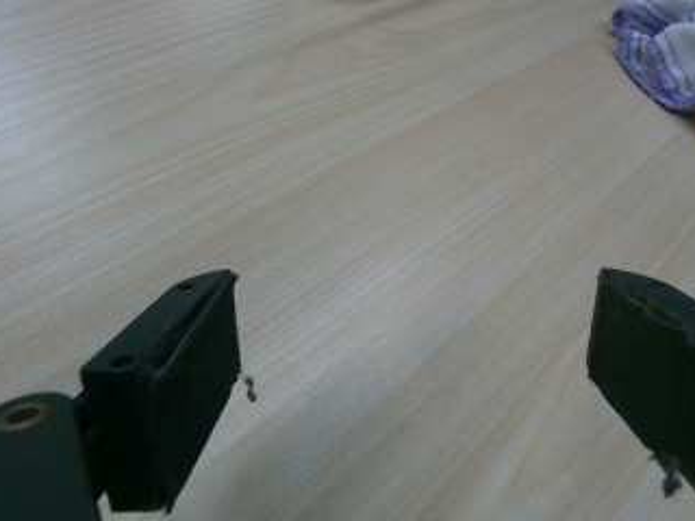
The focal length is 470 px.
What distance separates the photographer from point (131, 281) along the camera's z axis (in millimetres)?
151

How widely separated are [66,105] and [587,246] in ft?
0.702

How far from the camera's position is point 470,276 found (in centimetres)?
16.7

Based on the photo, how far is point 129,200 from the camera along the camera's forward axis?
6.66 inches

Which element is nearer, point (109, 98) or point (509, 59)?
point (109, 98)

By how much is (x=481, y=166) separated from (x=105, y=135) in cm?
15.1

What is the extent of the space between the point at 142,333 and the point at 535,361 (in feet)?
0.402

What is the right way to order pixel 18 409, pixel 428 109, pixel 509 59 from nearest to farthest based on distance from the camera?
1. pixel 18 409
2. pixel 428 109
3. pixel 509 59

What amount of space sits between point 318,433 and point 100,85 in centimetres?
16.8

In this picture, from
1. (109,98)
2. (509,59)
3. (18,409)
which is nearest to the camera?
(18,409)

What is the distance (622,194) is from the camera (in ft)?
0.662

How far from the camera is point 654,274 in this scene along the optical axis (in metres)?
0.177

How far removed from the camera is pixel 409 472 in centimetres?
12.7

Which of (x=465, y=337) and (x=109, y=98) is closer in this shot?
(x=465, y=337)

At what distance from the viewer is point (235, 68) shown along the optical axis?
0.719 feet

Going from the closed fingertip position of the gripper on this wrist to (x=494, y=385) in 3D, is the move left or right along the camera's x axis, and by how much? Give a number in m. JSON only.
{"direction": "right", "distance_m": 0.029}

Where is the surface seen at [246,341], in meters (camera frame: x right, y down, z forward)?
(-0.030, 0.024, 0.144)

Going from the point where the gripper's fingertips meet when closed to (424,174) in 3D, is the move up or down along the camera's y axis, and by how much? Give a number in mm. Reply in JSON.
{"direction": "up", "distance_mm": 43}

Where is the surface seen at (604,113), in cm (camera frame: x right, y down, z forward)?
(13.4, -7.6, 23.5)

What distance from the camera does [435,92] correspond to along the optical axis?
0.228 metres

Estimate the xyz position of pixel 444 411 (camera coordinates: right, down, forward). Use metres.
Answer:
(0.029, 0.045, 0.137)

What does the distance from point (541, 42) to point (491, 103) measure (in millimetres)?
79

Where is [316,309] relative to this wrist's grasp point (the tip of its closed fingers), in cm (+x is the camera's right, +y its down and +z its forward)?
(-2.7, 0.8, 4.0)

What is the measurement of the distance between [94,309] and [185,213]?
0.043m

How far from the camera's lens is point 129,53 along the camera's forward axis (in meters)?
0.216

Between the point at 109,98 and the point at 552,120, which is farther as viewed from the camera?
the point at 552,120

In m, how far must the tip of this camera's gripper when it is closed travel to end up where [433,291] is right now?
0.051
